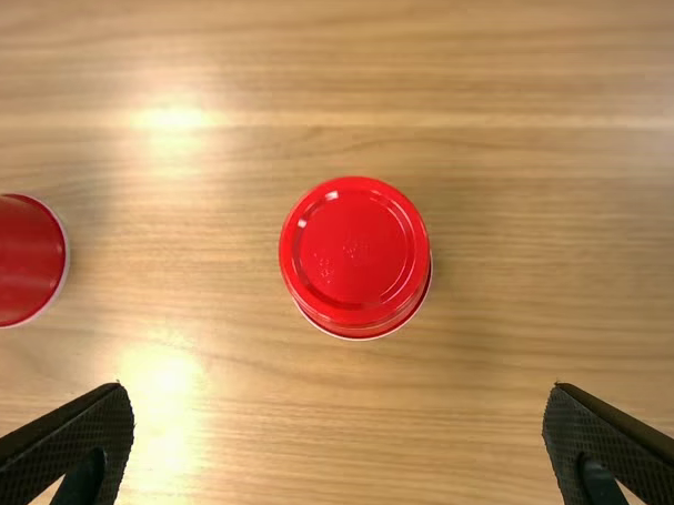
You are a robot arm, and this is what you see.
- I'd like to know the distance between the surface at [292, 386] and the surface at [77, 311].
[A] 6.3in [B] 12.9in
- [A]
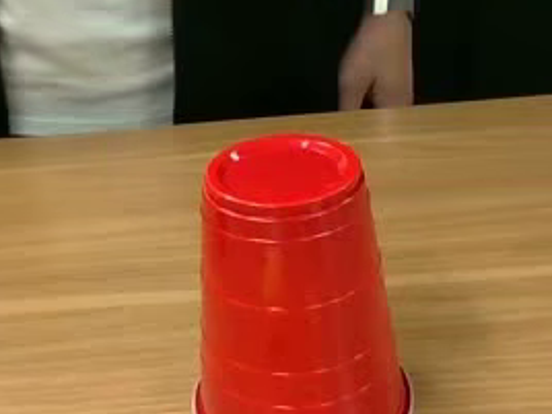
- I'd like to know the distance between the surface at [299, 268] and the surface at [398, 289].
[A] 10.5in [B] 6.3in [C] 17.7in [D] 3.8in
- [B]
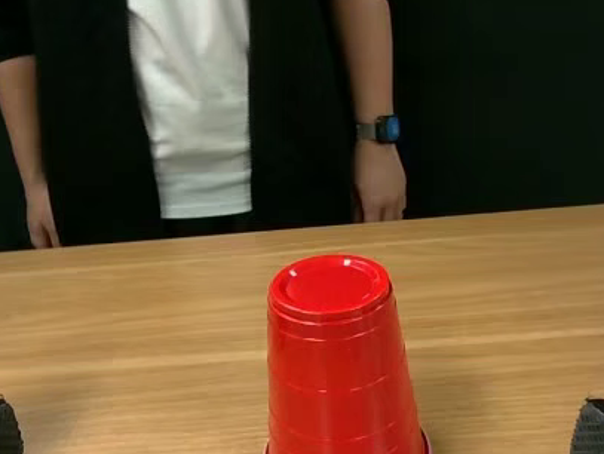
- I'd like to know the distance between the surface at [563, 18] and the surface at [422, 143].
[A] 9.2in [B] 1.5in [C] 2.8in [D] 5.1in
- [A]
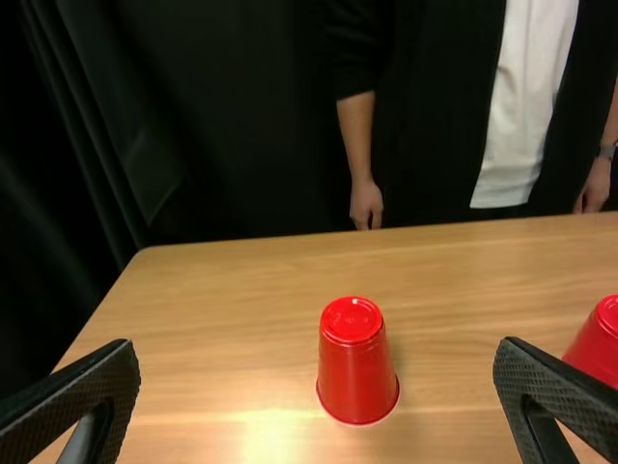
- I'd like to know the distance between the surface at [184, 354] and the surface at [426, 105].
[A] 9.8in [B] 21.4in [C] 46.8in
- [B]
